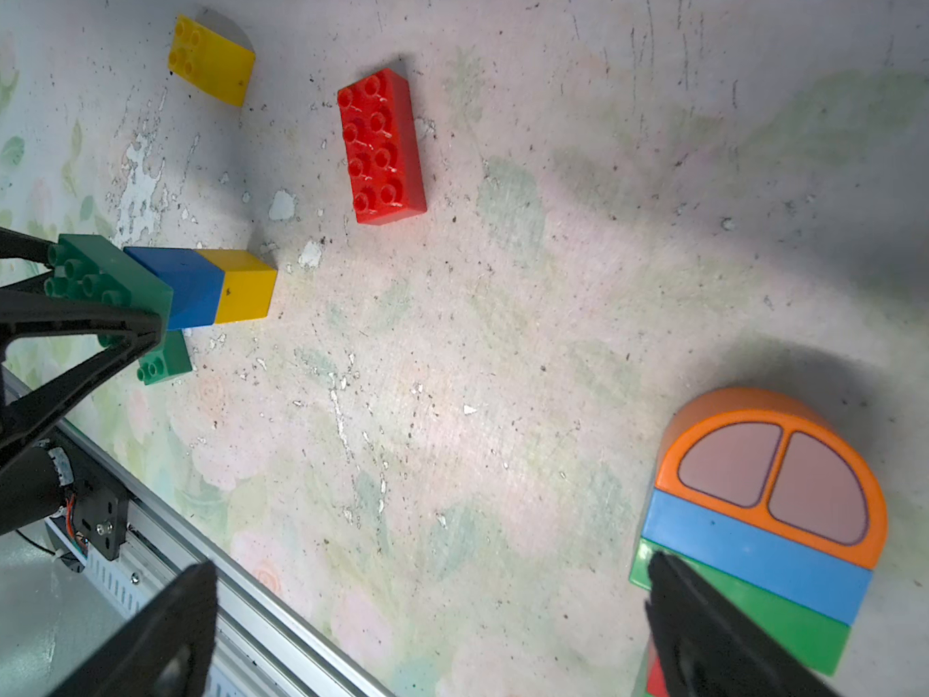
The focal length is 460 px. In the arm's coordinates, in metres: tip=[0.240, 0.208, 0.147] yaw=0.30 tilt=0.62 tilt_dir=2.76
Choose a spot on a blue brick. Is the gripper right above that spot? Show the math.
Blue brick: at (181, 266)
Where the gripper would land: (566, 408)
Error right in the picture ≈ -0.187 m
Error up in the picture ≈ 0.061 m
Picture right, in the arm's axes = (cos(yaw), sin(yaw)) = (cos(0.30), sin(0.30)) = (0.955, 0.296)
Picture up, in the arm's axes = (-sin(yaw), cos(yaw)) = (-0.296, 0.955)
Move = error right × picture right + error up × picture up = -0.187 × (0.955, 0.296) + 0.061 × (-0.296, 0.955) = (-0.197, 0.003) m
Goal = tip + move = (0.240, 0.208) + (-0.197, 0.003) = (0.043, 0.211) m
Distance to move = √((-0.197)² + 0.003²) = 0.197 m
Lined up (within 0.02 m)? 0.197 ≥ 0.02, so no
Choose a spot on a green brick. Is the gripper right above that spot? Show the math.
Green brick: at (167, 363)
Where the gripper would land: (566, 408)
Error right in the picture ≈ -0.275 m
Error up in the picture ≈ -0.003 m
Picture right, in the arm's axes = (cos(yaw), sin(yaw)) = (cos(0.30), sin(0.30)) = (0.955, 0.296)
Picture up, in the arm's axes = (-sin(yaw), cos(yaw)) = (-0.296, 0.955)
Move = error right × picture right + error up × picture up = -0.275 × (0.955, 0.296) + (-0.003) × (-0.296, 0.955) = (-0.262, -0.084) m
Goal = tip + move = (0.240, 0.208) + (-0.262, -0.084) = (-0.022, 0.124) m
Distance to move = √((-0.262)² + (-0.084)²) = 0.275 m
Lined up (within 0.02 m)? 0.275 ≥ 0.02, so no
